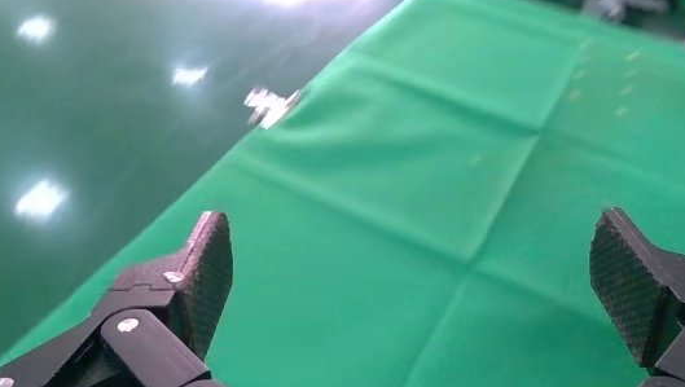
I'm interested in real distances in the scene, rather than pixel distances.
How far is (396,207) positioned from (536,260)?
0.172 m

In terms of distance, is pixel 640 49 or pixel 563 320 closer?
pixel 563 320

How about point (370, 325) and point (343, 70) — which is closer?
point (370, 325)

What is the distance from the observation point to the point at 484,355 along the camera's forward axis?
54.6cm

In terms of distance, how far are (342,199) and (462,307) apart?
19.0 centimetres

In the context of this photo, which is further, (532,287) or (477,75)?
(477,75)

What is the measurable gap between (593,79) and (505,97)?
0.554ft

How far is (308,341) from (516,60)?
1.950 ft

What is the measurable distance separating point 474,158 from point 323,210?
221mm

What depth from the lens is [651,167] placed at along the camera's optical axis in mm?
744

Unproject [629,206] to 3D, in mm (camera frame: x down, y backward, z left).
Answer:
(16, -692, -365)

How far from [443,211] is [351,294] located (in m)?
0.163

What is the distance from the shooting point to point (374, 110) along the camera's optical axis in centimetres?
78.7

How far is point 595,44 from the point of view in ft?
3.113

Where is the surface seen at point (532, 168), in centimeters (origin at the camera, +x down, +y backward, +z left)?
(-3.2, -72.7, -25.1)

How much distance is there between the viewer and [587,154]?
2.479ft

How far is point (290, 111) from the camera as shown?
775mm

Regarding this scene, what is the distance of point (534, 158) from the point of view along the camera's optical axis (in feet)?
2.433

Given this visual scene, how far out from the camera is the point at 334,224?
643 mm

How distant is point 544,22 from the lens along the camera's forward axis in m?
0.986

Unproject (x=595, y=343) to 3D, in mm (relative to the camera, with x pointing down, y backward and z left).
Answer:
(155, -562, -260)
